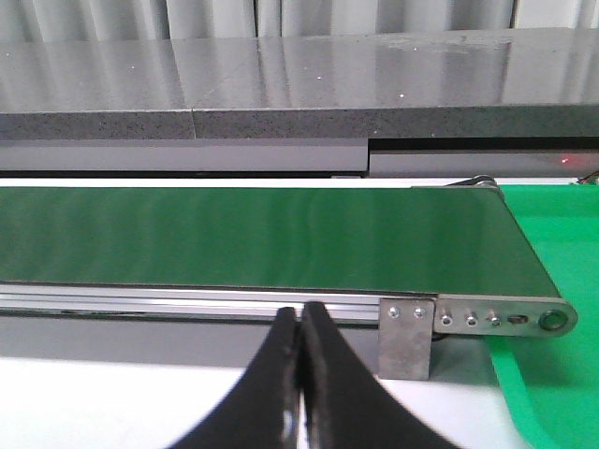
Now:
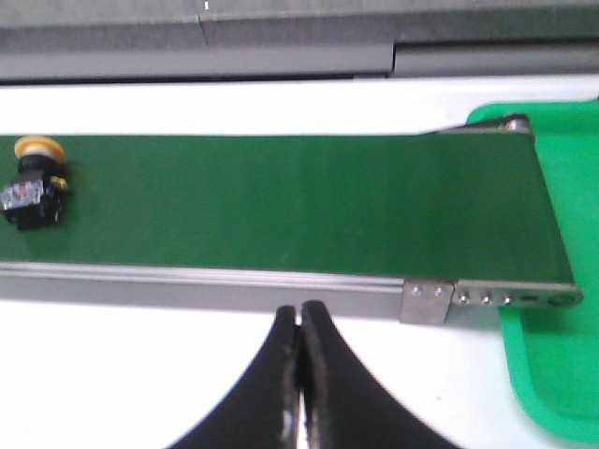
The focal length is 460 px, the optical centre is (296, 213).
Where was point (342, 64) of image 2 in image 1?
[320, 160]
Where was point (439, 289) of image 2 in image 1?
[418, 309]
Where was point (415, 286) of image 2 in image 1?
[392, 305]
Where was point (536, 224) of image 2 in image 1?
[516, 252]
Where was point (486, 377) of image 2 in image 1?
[483, 431]
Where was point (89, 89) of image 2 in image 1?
[76, 179]
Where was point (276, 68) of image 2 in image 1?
[259, 163]
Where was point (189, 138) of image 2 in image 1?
[165, 189]
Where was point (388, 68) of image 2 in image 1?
[364, 169]
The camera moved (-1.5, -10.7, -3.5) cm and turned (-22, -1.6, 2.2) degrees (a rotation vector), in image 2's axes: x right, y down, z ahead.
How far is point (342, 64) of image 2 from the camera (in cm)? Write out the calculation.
Match in image 1: (320, 160)
Lens distortion: small
Corrected for the turn = (320, 160) rotated by (22, 1.6, -2.2) degrees = (331, -39)
Shift in y = -39 - 64 = -103 px
Pixels from centre = -39 - 213 = -252 px
Depth = (focal length * move down - pixels from centre * move ahead) / shift = (460 * (-10.7) - (-252) * (-3.5)) / (-103) = (-4922 - 882) / (-103) = -5804 / (-103) = 56.3 cm
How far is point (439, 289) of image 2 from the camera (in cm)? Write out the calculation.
Match in image 1: (418, 309)
Lens distortion: small
Corrected for the turn = (418, 309) rotated by (22, 1.6, -2.2) degrees = (432, 125)
Shift in y = 125 - 289 = -164 px
Pixels from centre = 125 - 213 = -88 px
Depth = (focal length * move down - pixels from centre * move ahead) / shift = (460 * (-10.7) - (-88) * (-3.5)) / (-164) = (-4922 - 308) / (-164) = -5230 / (-164) = 31.9 cm
